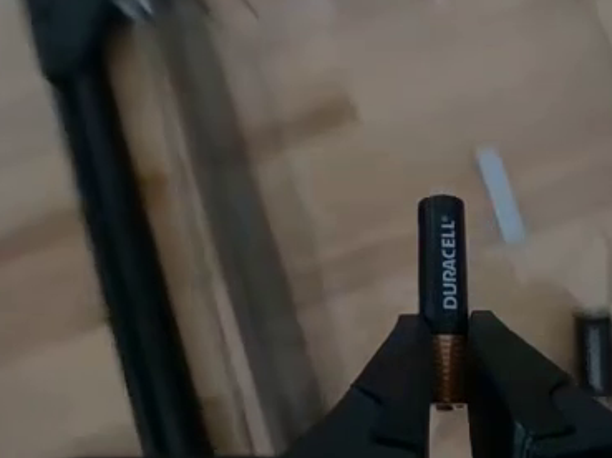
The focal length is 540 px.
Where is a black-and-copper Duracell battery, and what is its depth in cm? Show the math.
Location: (440, 209)
Edges: (438, 196), (448, 403)
Size in pixels = sqrt((448 - 438)**2 + (403 - 196)**2) = 207 px
Real size ~ 4.0 cm
Depth = focal length * real size / size in pixels = 540 * 4.0 / 207 = 10.4 cm
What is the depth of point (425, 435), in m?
0.07
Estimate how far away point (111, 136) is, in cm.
24.0
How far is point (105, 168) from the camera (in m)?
0.23
